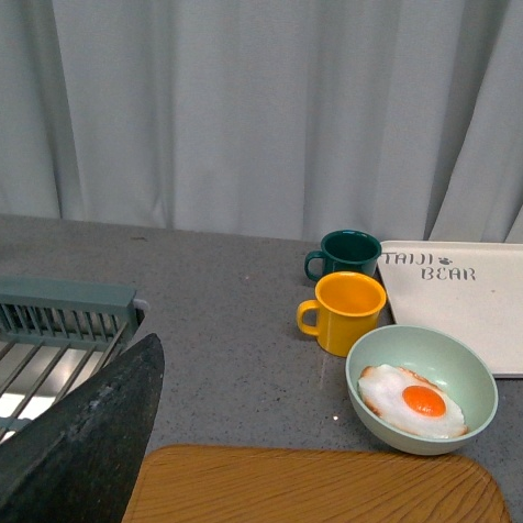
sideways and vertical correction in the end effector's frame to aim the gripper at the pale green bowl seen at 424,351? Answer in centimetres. right 11.4, down 22.6
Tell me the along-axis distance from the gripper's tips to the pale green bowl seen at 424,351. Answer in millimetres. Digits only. 265
